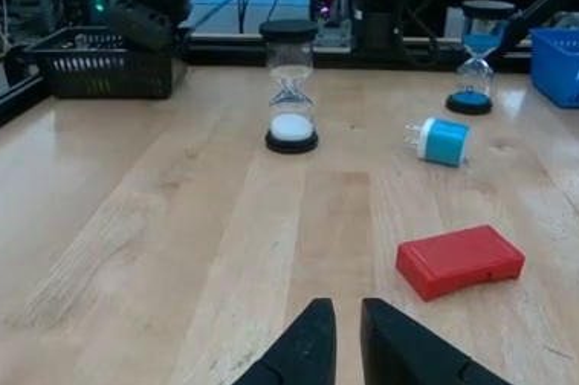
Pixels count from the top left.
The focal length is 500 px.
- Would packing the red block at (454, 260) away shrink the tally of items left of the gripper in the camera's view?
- no
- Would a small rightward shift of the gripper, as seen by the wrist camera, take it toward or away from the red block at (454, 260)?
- toward
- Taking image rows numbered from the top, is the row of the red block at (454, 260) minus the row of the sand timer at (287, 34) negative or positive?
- positive
